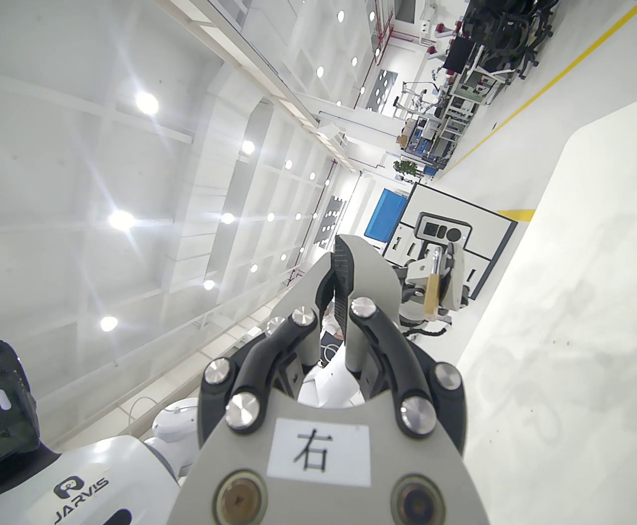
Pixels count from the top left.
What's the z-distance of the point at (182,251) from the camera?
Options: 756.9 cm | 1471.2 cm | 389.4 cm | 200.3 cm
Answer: 389.4 cm
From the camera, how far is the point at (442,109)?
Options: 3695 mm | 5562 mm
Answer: 5562 mm
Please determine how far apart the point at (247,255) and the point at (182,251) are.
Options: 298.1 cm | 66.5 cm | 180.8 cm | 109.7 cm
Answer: 180.8 cm
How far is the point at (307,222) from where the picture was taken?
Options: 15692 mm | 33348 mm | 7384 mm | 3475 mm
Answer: 7384 mm
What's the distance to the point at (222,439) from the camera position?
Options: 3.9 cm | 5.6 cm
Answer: 5.6 cm
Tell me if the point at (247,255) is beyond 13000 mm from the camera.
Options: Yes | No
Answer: No
